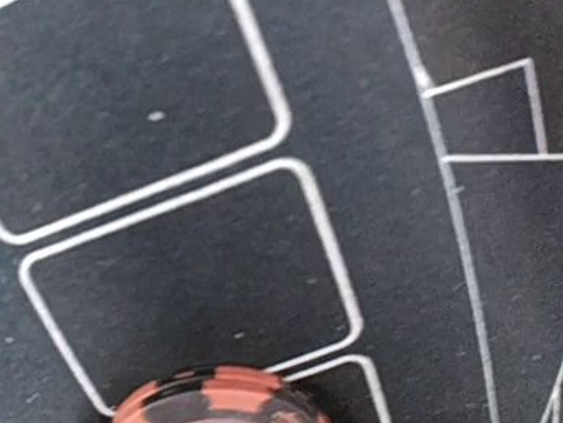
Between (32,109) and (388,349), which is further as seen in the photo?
(388,349)

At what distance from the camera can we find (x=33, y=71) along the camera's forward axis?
6.9 centimetres

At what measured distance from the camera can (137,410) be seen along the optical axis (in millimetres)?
82

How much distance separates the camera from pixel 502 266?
0.291ft

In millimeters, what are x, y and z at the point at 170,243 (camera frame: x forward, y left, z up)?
(80, 16, -5)

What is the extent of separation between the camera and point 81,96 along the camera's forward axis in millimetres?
71

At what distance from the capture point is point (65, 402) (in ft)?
0.29

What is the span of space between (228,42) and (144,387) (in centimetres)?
5.5

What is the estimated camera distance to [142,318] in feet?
0.27

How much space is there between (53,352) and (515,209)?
7.8cm

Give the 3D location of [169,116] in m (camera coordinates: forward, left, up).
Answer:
(0.073, 0.015, 0.013)

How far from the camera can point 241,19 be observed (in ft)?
0.23

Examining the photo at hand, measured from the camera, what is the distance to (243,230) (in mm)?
80

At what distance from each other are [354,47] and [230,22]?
0.056 ft

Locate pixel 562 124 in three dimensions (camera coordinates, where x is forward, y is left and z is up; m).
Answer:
(0.082, -0.045, 0.013)

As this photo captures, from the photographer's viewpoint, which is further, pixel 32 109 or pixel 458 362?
pixel 458 362

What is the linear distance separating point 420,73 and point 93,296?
0.06 metres

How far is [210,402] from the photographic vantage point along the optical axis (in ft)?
0.27

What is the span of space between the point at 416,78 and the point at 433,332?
4.2 cm

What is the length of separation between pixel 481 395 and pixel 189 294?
0.191 feet
